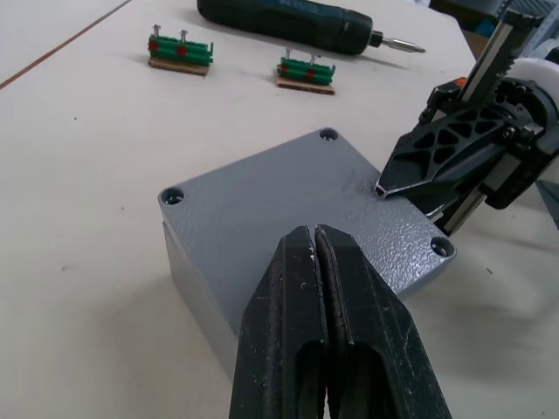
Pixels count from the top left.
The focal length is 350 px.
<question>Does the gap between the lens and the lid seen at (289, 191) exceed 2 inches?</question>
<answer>yep</answer>
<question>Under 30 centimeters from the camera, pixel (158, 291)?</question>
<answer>yep</answer>
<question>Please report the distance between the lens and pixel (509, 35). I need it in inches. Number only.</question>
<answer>5.4</answer>
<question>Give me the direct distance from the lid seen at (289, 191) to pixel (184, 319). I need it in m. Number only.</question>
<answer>0.070</answer>
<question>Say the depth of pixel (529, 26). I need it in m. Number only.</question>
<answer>0.135</answer>
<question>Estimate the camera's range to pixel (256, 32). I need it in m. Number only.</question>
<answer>0.330</answer>
